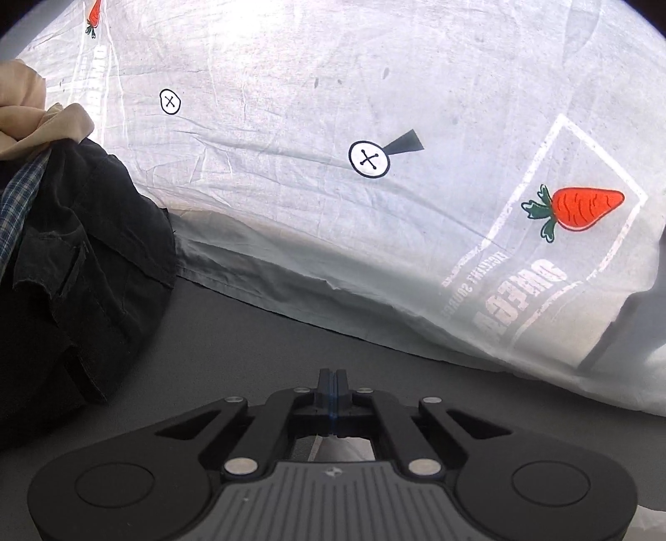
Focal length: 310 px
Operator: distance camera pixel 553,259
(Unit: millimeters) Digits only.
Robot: 195
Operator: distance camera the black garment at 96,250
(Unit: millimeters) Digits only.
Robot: 165
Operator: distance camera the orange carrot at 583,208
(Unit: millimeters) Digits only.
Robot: 159
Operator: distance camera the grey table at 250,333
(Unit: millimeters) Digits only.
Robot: 211
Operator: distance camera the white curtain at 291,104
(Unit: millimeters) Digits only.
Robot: 197
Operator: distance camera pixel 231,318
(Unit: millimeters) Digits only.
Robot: 222
